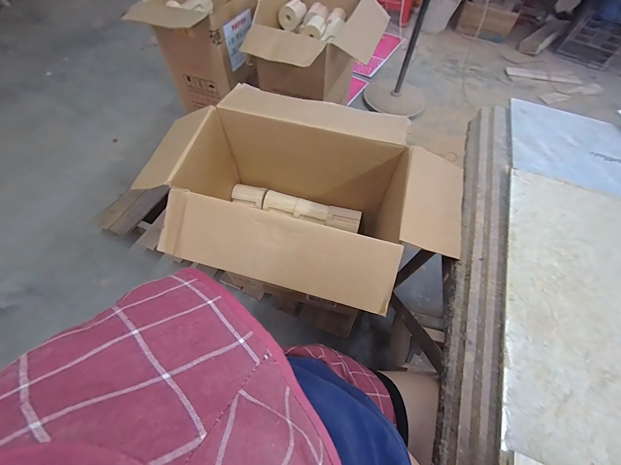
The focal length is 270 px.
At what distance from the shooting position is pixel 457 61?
1.93 meters

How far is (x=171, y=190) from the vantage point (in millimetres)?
517

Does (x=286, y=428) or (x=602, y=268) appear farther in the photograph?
(x=602, y=268)

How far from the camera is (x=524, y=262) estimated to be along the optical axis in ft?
1.46

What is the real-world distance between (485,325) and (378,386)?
197 mm

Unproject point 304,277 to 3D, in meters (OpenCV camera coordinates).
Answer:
(-0.011, 0.083, 0.497)

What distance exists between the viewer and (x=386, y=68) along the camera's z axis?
6.268ft

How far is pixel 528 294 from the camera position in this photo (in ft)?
1.38

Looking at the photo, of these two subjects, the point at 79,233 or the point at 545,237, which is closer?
the point at 545,237

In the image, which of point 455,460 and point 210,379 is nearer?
point 210,379

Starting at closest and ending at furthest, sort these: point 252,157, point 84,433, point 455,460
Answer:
point 84,433 < point 455,460 < point 252,157

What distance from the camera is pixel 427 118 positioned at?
1709mm

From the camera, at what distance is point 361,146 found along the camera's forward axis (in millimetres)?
630

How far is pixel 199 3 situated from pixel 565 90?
231.5 cm

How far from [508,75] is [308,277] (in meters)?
2.27

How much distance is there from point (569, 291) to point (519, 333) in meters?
0.12

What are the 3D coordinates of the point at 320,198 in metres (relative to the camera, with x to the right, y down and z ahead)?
(0.032, -0.105, 0.847)

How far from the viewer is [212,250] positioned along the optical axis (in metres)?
0.51

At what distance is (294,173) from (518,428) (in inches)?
27.80

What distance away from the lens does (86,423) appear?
0.297 ft

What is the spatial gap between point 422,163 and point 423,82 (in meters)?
1.60

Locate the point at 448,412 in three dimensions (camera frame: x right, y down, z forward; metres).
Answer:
(0.191, 0.250, 0.373)

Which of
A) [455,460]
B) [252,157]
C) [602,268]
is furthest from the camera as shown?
[252,157]
